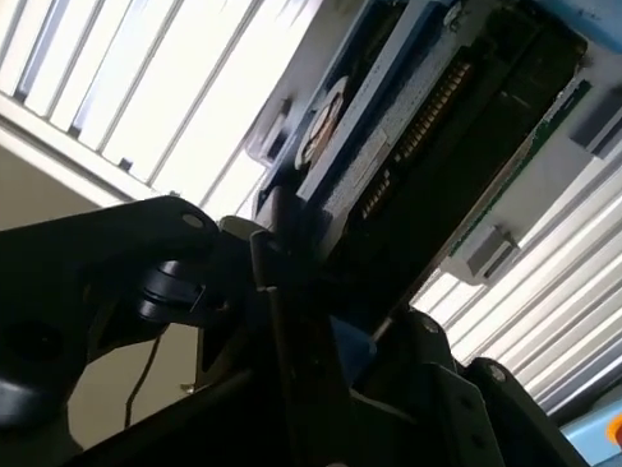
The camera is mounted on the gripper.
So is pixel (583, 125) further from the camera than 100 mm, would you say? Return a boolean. True
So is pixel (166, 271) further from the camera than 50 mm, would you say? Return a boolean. True
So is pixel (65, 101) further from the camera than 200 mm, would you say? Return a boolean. True
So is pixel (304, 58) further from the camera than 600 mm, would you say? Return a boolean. False
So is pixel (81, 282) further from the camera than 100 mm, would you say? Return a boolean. False
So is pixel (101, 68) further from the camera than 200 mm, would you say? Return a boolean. True
